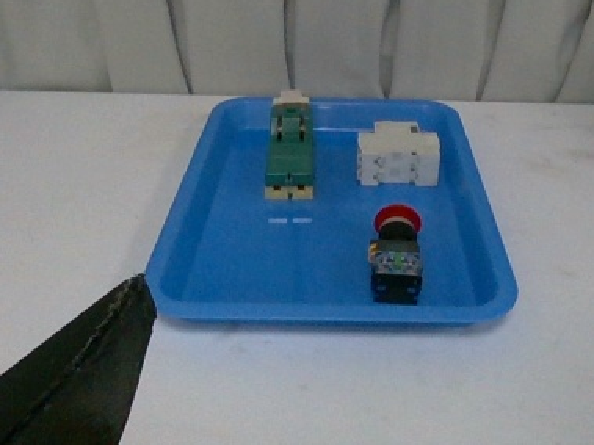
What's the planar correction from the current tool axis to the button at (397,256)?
3.5 centimeters right, 22.8 centimeters down
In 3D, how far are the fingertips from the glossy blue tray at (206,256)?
Approx. 42.9 centimeters
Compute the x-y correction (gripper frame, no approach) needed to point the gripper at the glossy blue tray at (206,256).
11.6 centimeters left, 25.8 centimeters down
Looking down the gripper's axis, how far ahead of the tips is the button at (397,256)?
Approx. 28.5 centimeters
